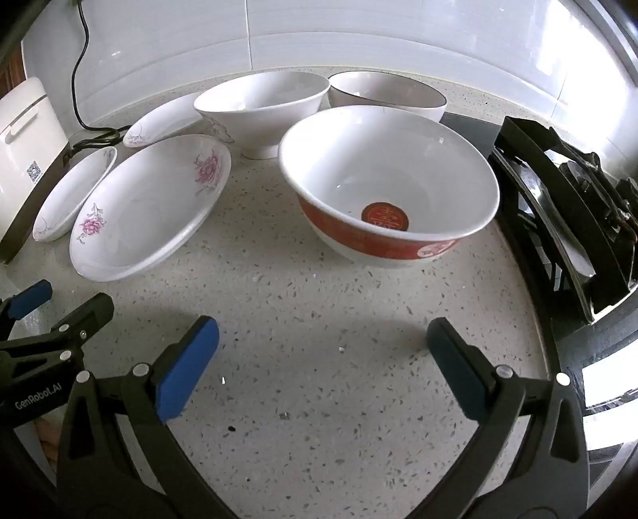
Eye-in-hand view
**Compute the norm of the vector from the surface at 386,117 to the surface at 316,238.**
~90 mm

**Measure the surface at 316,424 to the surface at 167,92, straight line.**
Around 460 mm.

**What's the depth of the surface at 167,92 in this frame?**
That's 273 mm.

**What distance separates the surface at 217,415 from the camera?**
I'd say 88 mm.

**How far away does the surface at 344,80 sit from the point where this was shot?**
197 mm, roughly.

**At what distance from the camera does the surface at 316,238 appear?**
Close to 143 mm.

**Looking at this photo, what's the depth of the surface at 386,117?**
134 mm.

